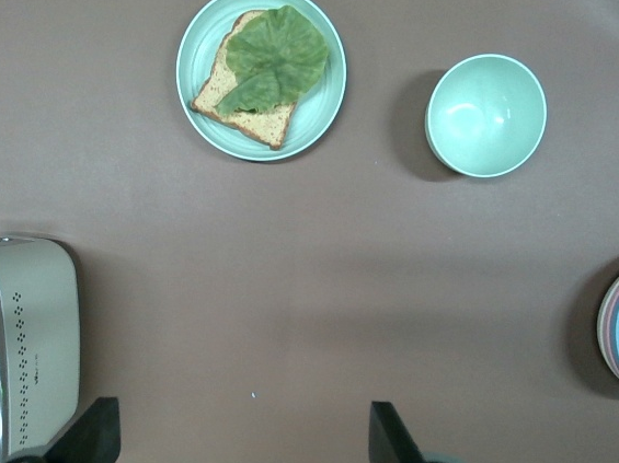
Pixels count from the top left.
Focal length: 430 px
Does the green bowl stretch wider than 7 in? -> no
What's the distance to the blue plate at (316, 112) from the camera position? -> 20.1 in
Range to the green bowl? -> 20.0 in
